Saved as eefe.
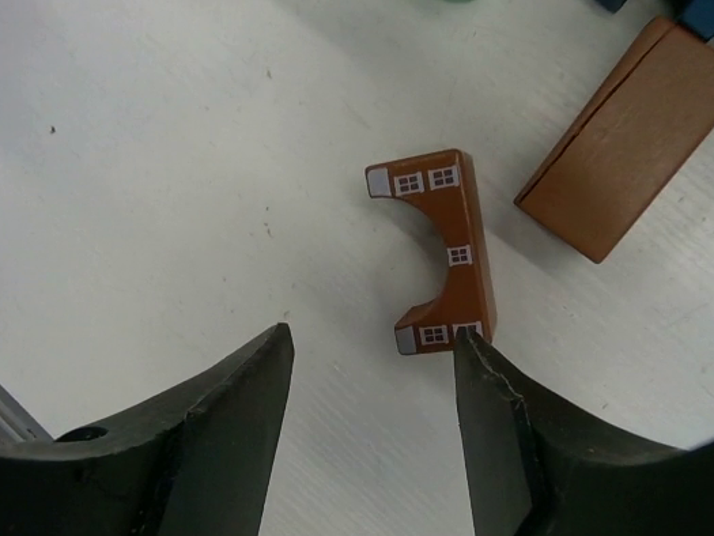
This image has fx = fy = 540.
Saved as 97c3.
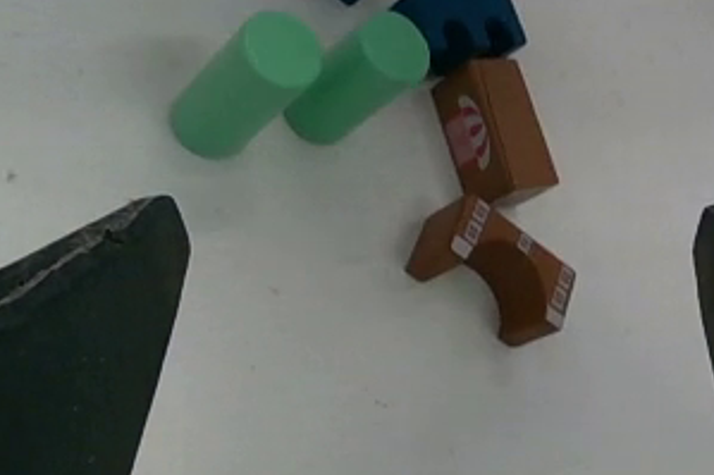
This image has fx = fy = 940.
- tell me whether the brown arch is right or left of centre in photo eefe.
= right
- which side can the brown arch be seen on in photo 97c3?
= right
